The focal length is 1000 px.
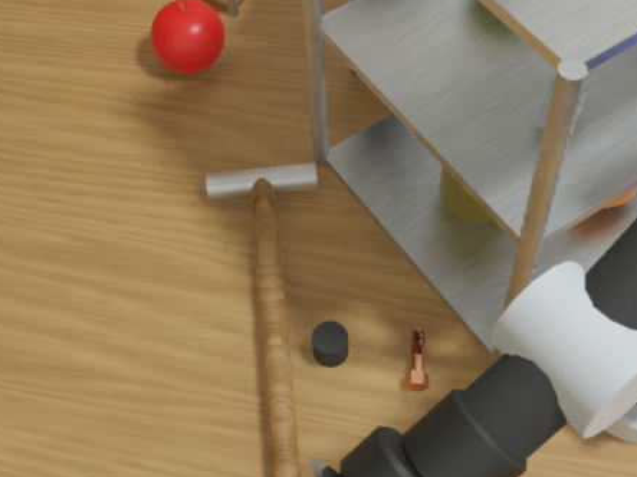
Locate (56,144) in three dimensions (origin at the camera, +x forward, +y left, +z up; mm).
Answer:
(1057, 280, 101)

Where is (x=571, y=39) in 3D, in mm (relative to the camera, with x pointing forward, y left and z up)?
(585, -147, 116)

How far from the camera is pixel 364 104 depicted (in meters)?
1.07

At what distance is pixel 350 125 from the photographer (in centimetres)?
105.5

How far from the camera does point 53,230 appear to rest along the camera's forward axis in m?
1.00

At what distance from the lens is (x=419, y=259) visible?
3.115 ft

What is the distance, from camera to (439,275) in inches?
36.97

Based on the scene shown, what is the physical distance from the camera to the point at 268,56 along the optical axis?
1114mm

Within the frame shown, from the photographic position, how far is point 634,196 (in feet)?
3.21

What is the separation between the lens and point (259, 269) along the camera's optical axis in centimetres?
93.7

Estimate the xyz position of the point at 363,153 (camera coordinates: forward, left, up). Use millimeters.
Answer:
(1021, -45, 87)

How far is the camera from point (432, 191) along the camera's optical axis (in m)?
0.99
